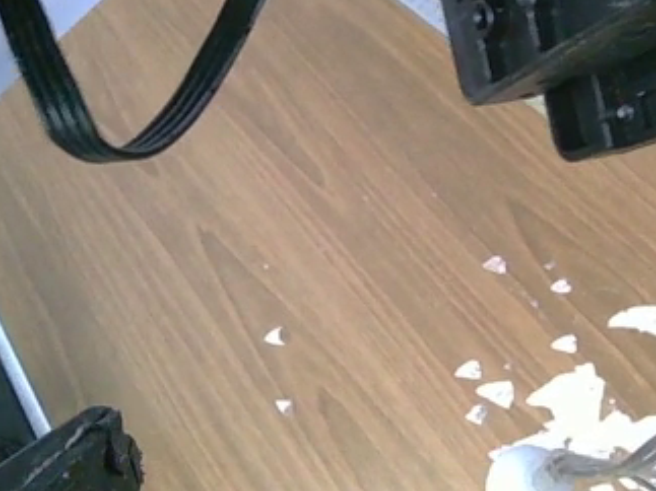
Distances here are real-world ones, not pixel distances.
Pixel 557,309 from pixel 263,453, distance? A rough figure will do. approximately 162 mm
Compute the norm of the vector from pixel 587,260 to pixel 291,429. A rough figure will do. approximately 167 mm
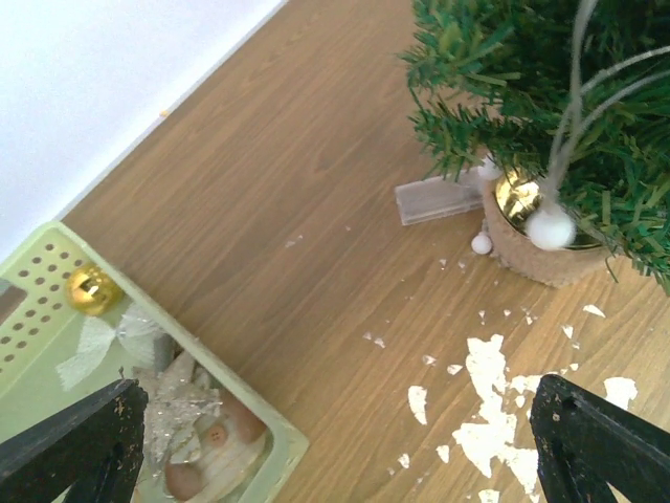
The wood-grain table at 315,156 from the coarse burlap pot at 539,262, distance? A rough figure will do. approximately 238 mm
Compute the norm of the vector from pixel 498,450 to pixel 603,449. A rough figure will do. approximately 233 mm
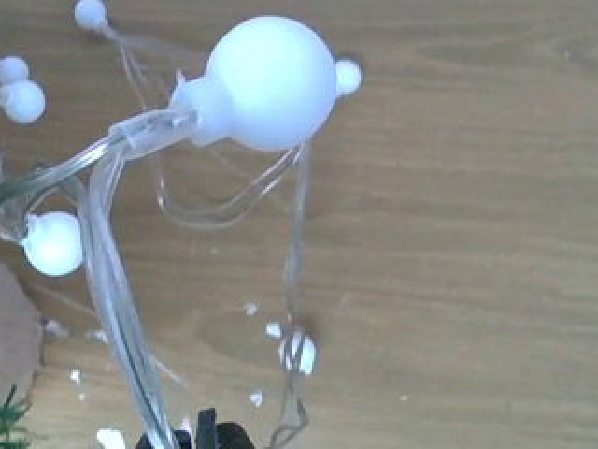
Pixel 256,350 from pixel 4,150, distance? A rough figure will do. approximately 161 mm
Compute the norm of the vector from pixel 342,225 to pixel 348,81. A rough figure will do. approximately 66 mm
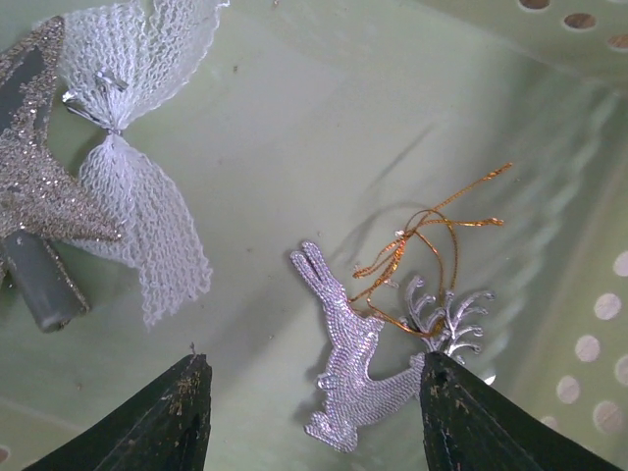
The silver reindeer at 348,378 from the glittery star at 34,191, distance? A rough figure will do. approximately 123 mm
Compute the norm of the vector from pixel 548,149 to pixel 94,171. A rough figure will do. approximately 157 mm
